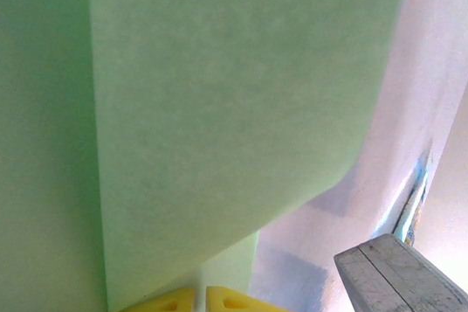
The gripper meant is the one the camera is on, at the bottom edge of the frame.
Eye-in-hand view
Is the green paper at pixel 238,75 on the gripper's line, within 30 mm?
no
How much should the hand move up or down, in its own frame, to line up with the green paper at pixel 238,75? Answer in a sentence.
Shift 58 mm up.
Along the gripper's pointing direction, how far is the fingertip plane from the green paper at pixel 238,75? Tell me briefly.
16 mm more.
